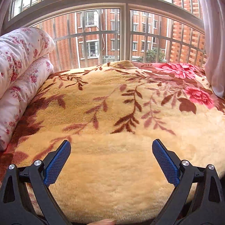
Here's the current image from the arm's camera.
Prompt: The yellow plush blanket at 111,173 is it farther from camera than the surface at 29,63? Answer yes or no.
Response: no

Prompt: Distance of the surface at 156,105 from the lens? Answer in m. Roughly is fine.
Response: 0.33 metres

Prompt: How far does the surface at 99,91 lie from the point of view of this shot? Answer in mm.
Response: 369 millimetres

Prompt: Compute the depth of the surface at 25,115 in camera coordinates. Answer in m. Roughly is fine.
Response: 0.28 metres

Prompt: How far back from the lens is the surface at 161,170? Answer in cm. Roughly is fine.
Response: 15 centimetres

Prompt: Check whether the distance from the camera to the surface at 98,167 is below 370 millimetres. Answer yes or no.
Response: yes

